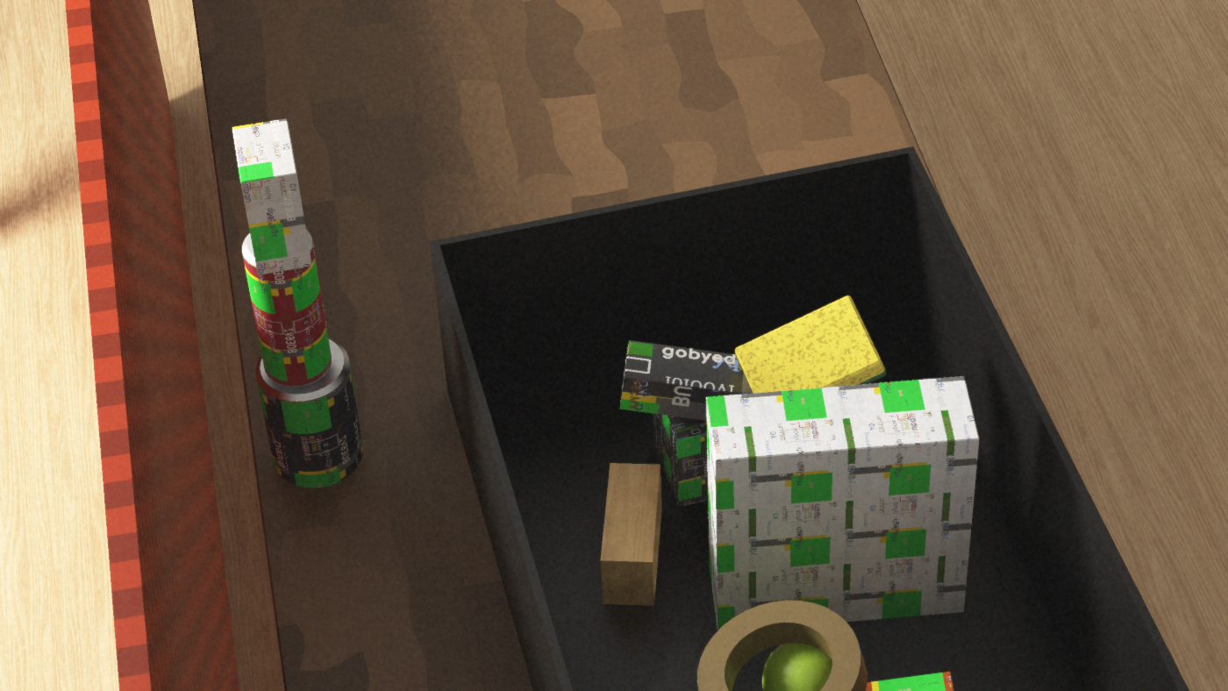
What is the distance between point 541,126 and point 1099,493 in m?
0.845

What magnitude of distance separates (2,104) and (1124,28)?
1.473 metres

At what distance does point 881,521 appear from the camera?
192.8 cm

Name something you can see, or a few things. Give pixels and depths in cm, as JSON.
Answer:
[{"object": "can", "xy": [289, 321], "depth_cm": 200.0}, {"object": "box", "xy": [842, 498], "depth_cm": 190.6}]

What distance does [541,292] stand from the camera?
2140 millimetres

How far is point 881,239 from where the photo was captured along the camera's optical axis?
219.4cm

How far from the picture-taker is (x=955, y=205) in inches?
127.55

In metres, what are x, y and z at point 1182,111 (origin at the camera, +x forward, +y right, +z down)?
(3.347, 0.721, -0.296)

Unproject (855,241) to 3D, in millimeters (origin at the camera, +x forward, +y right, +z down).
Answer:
(2188, 200, -86)

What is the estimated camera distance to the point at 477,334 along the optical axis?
2155 mm

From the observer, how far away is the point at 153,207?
8.692 ft

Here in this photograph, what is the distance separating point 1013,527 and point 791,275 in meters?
0.296

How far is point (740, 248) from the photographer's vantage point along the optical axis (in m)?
2.161

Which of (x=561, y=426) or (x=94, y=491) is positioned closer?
(x=561, y=426)

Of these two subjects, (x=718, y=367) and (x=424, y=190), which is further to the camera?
(x=424, y=190)

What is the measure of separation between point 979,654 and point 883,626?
7.5 centimetres

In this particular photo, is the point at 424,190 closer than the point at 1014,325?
Yes

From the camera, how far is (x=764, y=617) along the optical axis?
184.5 cm
